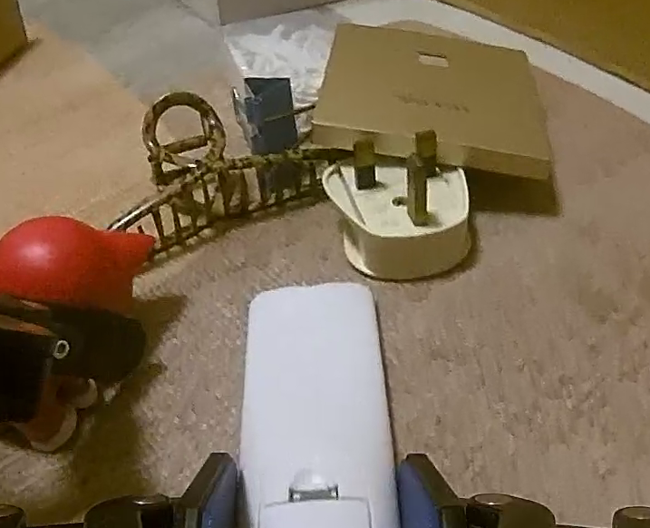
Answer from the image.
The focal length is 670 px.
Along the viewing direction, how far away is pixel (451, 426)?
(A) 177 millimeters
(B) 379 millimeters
A
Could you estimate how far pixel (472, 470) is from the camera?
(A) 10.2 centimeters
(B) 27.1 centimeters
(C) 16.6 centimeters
C
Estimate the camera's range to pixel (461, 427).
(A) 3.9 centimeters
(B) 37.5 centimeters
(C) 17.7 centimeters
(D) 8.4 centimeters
C
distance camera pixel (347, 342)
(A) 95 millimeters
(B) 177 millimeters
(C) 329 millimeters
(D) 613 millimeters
B
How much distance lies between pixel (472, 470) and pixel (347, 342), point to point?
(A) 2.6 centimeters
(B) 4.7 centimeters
B
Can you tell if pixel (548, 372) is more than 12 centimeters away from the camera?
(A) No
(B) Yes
B
